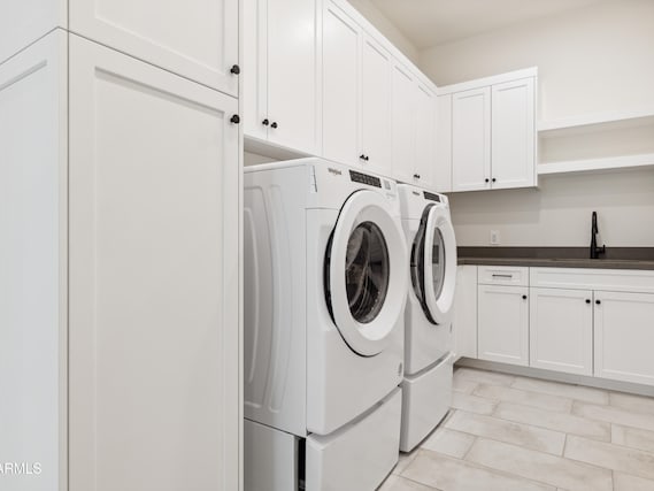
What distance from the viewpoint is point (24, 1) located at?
0.91 m

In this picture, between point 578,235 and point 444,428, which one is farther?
point 578,235

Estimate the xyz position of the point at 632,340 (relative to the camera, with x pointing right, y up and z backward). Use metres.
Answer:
(2.01, -0.63, -2.71)

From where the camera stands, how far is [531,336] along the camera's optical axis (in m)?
3.02

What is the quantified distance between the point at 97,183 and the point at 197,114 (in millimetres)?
350

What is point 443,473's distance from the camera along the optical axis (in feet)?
5.91

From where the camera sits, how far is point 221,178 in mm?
1182

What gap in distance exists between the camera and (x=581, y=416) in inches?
93.7

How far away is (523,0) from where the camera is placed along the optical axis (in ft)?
10.5

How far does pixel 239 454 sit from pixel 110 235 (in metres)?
0.78

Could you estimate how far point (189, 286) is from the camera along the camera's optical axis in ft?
3.61

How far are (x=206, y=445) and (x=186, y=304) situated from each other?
1.35ft

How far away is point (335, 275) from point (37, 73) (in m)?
0.95

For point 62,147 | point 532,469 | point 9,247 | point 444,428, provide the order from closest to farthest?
point 62,147
point 9,247
point 532,469
point 444,428

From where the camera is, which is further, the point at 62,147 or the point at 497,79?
the point at 497,79

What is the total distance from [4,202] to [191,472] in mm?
843

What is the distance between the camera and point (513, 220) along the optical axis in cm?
365

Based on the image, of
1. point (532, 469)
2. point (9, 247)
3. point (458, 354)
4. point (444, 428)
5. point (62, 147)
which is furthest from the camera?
point (458, 354)

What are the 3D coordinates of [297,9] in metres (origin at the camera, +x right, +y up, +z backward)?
(-0.14, 1.12, -1.95)

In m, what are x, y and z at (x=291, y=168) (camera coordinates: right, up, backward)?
(-0.12, 0.27, -1.43)

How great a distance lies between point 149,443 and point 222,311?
0.37m

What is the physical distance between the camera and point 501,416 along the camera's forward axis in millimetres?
2373
